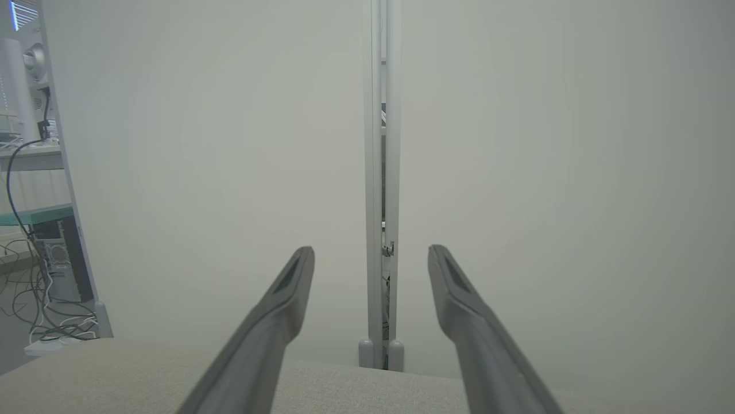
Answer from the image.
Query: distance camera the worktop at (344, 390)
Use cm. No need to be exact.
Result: 38 centimetres.
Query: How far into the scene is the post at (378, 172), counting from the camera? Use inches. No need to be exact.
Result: 24 inches.
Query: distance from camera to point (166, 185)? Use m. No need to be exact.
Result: 0.71 metres.
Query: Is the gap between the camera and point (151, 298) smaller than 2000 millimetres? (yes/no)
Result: Yes.
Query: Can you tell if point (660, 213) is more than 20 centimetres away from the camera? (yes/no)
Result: Yes.
